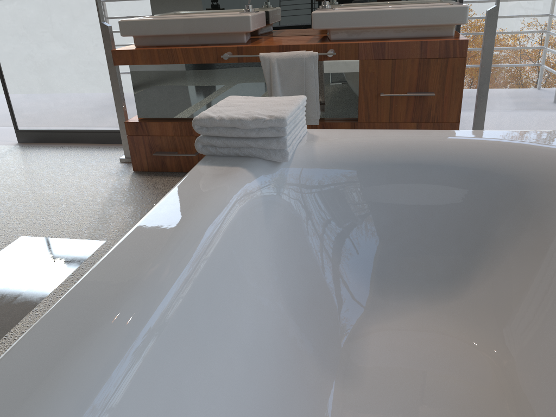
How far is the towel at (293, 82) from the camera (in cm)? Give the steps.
Opposite edges: (308, 51), (308, 124)
Actual size ~ 37.3 cm
Apparent size = 124 - 51 = 73 px
Focal length ~ 480 px
Depth = focal length * actual size / apparent size = 480 * 37.3 / 73 = 245.3 cm
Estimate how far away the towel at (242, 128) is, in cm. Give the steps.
Opposite edges: (193, 129), (306, 127)
Actual size ~ 37.2 cm
Apparent size = sqrt((306 - 193)**2 + (129 - 127)**2) = 113 px
Depth = focal length * actual size / apparent size = 480 * 37.2 / 113 = 158.0 cm
